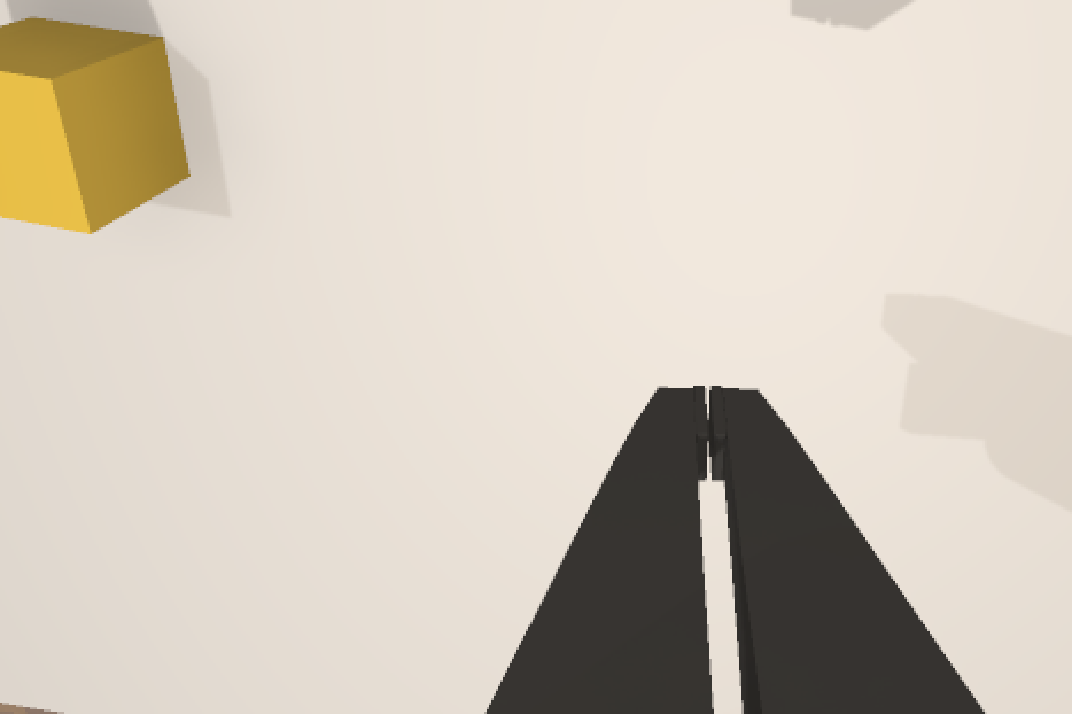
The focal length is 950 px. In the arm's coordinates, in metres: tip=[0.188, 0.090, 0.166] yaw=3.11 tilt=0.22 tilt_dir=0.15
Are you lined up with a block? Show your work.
Block: at (53, 122)
Spot straight below the gripper: (771, 195)
Offset right in the picture ≈ -0.183 m
Offset up in the picture ≈ 0.018 m
Picture right, in the arm's axes = (cos(yaw), sin(yaw)) = (cos(3.11), sin(3.11)) = (-1.000, 0.032)
Picture up, in the arm's axes = (-sin(yaw), cos(yaw)) = (-0.032, -1.000)
Move = offset right * picture right + offset up * picture up = -0.183 * (-1.000, 0.032) + 0.018 * (-0.032, -1.000) = (0.182, -0.024) m
Goal = tip + move = (0.188, 0.090) + (0.182, -0.024) = (0.370, 0.066) m
Distance to move = sqrt(0.182^2 + (-0.024)^2) = 0.184 m
Lined up (within 0.02 m)? 0.184 >= 0.02, so no
